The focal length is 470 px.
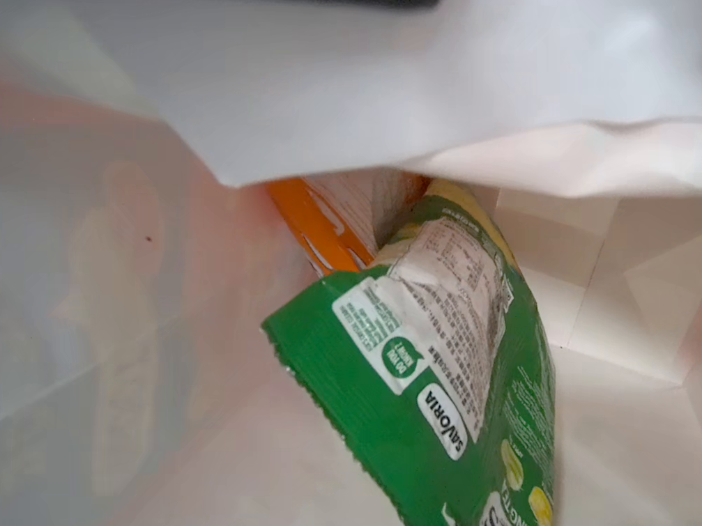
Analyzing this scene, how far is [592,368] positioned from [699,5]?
25.5cm

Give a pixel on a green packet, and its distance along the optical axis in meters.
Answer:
(453, 370), 0.126 meters

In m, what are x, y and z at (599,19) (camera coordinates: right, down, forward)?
(0.028, -0.026, 0.050)

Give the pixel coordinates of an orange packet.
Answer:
(324, 234)

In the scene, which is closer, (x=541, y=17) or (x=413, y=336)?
(x=541, y=17)

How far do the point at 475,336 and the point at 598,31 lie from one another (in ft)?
0.330

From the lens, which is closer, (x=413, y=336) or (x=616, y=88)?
(x=616, y=88)

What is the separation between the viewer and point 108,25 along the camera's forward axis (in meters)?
0.061

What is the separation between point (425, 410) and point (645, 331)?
0.220 meters

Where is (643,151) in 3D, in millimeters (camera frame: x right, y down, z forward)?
(41, -15, 60)

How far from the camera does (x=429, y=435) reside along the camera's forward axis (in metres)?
0.115

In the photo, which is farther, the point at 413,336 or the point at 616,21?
the point at 413,336

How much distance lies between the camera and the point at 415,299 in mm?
131

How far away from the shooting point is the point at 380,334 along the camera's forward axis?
0.120 meters

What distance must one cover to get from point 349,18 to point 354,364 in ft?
0.242

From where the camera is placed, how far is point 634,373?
0.831 ft

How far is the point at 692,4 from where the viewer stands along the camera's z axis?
44mm

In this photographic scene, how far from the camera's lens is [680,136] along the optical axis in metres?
0.057

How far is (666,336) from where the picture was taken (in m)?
0.256
